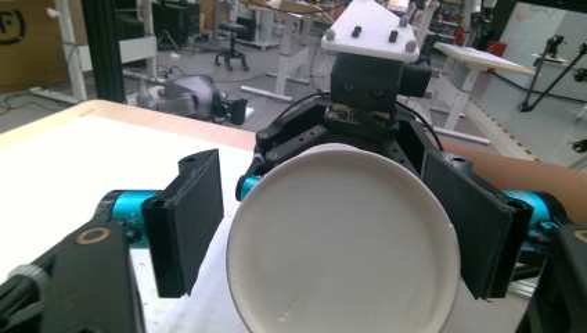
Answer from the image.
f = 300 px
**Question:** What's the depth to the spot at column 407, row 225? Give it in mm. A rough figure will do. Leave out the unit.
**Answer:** 86

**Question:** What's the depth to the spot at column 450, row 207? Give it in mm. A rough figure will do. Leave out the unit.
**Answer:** 93

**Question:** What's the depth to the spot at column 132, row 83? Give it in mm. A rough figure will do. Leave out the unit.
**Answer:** 2516

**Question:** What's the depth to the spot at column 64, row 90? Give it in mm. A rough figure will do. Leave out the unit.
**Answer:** 2106

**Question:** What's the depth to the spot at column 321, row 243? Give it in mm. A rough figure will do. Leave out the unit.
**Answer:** 87

